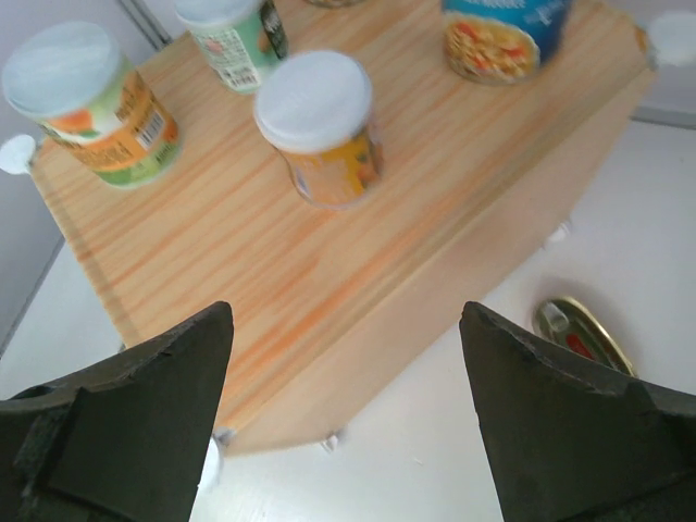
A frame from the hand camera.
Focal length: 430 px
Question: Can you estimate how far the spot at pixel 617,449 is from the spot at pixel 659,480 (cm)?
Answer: 0.6 centimeters

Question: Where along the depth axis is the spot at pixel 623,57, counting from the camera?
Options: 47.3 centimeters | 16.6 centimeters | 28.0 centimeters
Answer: 28.0 centimeters

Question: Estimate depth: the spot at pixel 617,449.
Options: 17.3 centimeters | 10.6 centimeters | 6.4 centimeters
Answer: 6.4 centimeters

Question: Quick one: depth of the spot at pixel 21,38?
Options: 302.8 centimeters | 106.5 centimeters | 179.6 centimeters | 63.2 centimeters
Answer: 63.2 centimeters

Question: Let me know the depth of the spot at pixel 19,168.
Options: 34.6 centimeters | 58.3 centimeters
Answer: 34.6 centimeters

